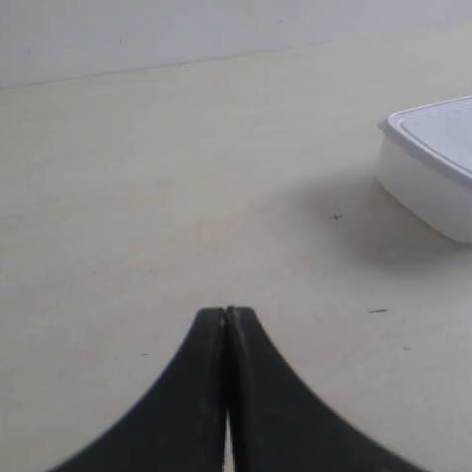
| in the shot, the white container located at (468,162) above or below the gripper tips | above |
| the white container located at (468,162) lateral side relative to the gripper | right |
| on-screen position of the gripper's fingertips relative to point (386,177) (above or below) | below |
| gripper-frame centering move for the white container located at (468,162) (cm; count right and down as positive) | (19.2, 2.4) |
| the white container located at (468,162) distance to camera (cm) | 38.2 |
